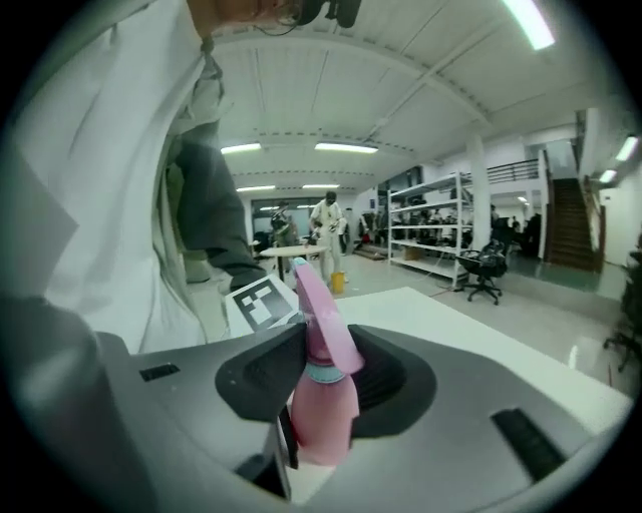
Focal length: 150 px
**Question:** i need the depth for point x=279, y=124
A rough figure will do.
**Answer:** Around 6 feet

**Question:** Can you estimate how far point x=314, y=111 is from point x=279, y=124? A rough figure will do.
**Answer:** Around 2 feet

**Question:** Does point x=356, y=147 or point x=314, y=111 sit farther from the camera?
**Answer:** Point x=356, y=147

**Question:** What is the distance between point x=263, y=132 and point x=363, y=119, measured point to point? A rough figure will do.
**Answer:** Around 5 feet

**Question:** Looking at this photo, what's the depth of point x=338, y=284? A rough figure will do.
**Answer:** Around 8 feet

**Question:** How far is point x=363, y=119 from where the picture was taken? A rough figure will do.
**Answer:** Around 6 feet

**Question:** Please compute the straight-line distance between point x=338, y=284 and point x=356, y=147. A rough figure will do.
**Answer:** Around 8 feet

